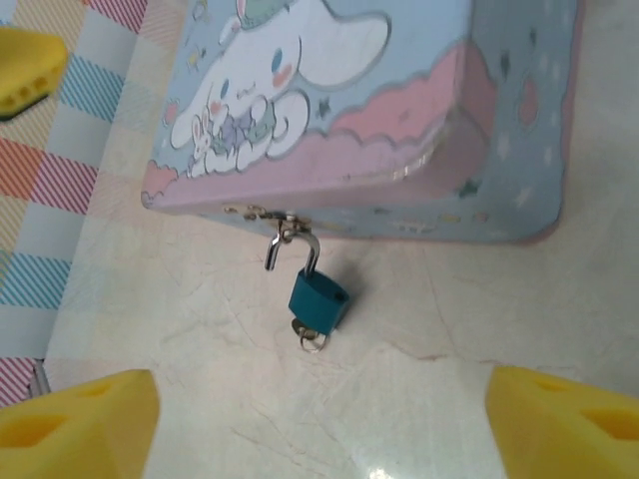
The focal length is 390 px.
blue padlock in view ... YES
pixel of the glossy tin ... (399, 120)
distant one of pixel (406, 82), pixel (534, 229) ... pixel (534, 229)
